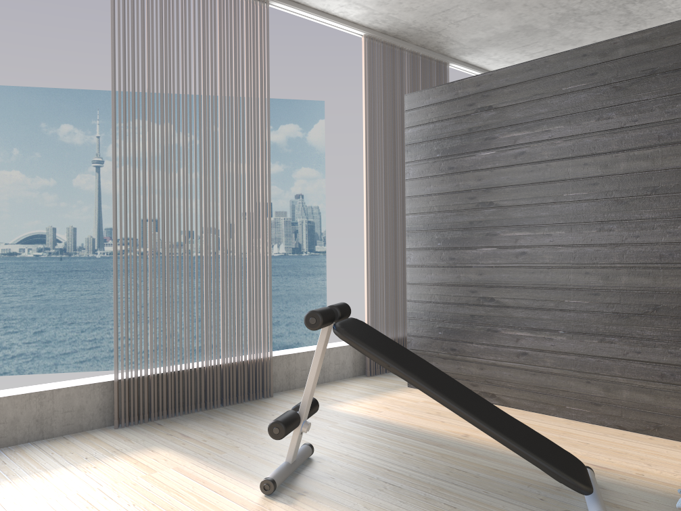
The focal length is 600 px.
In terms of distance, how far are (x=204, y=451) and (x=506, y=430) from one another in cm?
151

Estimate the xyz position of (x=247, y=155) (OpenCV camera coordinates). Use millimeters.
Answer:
(-628, -673, 4033)

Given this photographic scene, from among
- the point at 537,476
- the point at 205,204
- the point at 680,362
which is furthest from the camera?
the point at 205,204

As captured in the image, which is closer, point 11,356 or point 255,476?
point 255,476

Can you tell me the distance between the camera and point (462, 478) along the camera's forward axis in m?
2.59

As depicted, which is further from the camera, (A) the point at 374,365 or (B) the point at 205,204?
(A) the point at 374,365

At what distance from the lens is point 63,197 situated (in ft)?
102

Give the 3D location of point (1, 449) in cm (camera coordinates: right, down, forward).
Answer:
(-173, 99, 306)

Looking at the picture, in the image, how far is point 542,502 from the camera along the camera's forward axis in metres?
2.33

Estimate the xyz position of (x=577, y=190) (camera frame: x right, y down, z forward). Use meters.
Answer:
(1.36, -0.37, 3.44)

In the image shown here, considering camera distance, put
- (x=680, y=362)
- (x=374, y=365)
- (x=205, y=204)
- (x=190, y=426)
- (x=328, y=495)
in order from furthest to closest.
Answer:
1. (x=374, y=365)
2. (x=205, y=204)
3. (x=190, y=426)
4. (x=680, y=362)
5. (x=328, y=495)

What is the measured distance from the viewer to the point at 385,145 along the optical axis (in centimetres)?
492

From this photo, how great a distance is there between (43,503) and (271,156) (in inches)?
1252

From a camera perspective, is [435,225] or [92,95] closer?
[435,225]

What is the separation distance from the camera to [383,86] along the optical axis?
4921 mm

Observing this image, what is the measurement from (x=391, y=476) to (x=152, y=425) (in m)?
1.56

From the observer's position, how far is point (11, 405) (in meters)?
3.10

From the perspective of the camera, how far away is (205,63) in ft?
12.5

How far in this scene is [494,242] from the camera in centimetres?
385

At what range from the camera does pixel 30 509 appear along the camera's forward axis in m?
2.32

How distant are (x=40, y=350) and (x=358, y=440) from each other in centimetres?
3186

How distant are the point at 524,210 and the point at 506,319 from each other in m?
0.69

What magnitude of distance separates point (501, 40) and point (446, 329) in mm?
2579
